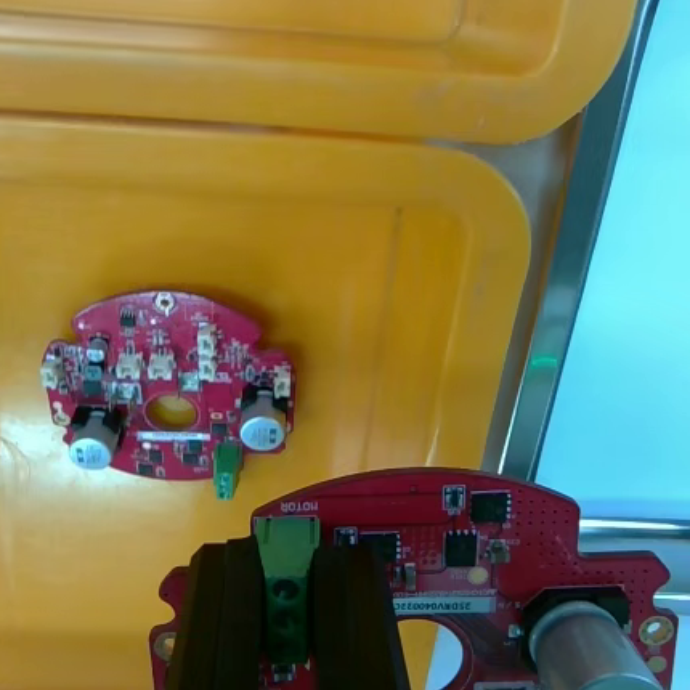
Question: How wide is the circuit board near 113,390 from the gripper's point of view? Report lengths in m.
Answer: approx. 0.092 meters

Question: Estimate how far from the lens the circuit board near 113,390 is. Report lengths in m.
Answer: approx. 0.229 meters

